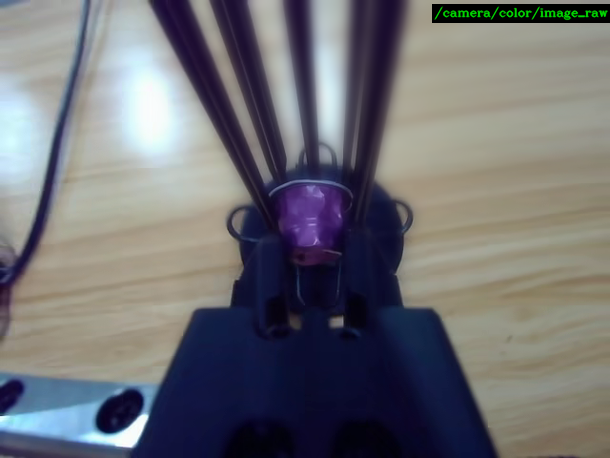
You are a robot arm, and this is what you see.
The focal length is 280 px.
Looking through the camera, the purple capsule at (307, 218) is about 10.2 cm away.
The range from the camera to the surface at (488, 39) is 26.0 cm.
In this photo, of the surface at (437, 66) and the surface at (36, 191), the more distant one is the surface at (437, 66).
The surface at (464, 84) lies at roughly 24.1 cm from the camera.
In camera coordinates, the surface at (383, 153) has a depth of 22.1 cm.
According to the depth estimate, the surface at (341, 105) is 23.5 cm from the camera.
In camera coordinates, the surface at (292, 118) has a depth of 23.1 cm.
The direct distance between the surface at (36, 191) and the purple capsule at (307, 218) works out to 24.3 cm.
